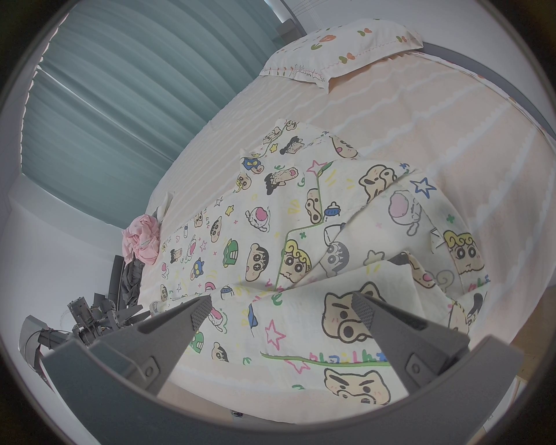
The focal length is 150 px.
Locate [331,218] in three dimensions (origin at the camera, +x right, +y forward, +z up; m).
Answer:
(0.060, 0.163, 0.005)

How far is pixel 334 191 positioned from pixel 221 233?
0.214 meters

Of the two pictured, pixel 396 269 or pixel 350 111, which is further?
pixel 350 111

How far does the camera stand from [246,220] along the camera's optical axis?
0.249 m

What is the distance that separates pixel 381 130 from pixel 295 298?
0.246m

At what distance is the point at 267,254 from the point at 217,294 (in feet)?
0.339

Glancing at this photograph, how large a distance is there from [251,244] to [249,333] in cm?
11.9

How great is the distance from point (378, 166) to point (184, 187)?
0.657 metres

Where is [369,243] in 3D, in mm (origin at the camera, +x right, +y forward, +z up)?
(90, 134, -21)

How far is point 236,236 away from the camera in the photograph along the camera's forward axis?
0.806 feet

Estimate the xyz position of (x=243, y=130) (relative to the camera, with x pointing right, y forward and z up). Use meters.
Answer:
(-0.112, 0.432, 0.298)

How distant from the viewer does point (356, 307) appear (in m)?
0.084

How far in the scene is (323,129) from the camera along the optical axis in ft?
0.773

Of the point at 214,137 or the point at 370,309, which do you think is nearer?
the point at 370,309

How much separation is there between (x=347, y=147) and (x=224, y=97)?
144.2cm

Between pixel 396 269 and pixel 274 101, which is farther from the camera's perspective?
pixel 274 101

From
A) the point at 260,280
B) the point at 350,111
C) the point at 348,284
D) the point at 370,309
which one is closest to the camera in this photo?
the point at 370,309

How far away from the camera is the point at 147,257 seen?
18.16 inches

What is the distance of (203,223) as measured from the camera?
33.2cm

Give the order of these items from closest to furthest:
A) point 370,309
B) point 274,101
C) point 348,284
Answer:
point 370,309 → point 348,284 → point 274,101

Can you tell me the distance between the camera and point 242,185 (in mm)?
290

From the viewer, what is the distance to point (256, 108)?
462mm

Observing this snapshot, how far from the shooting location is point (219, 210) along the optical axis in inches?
11.98
